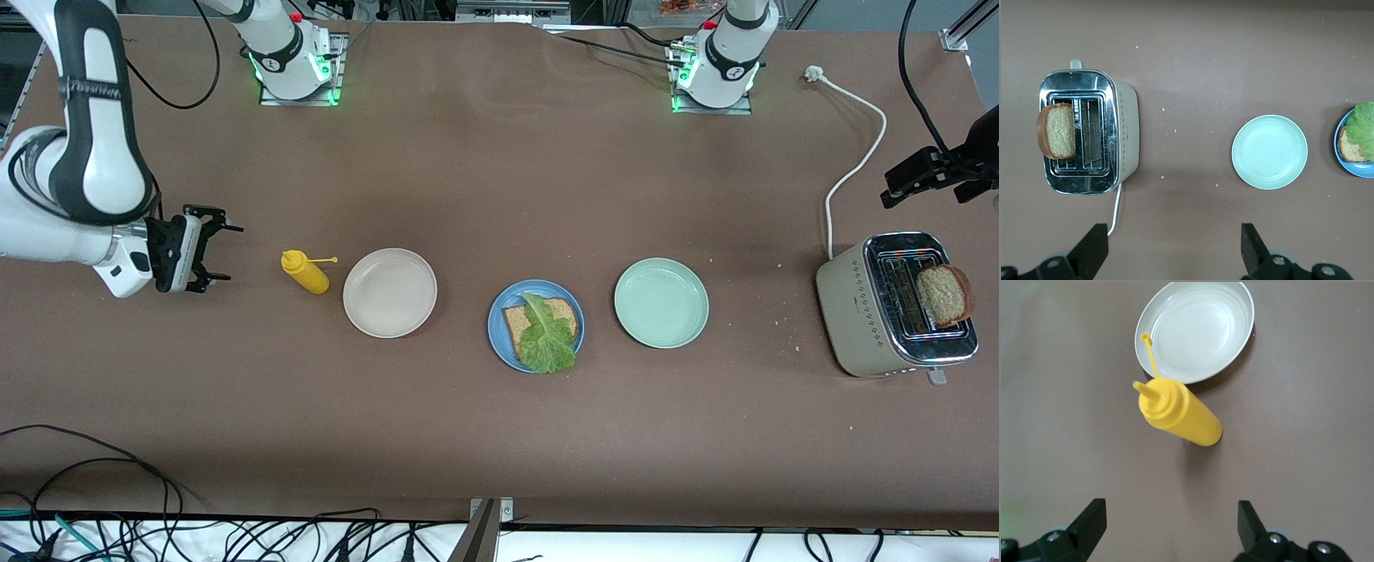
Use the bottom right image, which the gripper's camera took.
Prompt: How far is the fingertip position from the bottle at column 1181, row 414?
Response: Around 7.6 cm to the bottle at column 1181, row 414.

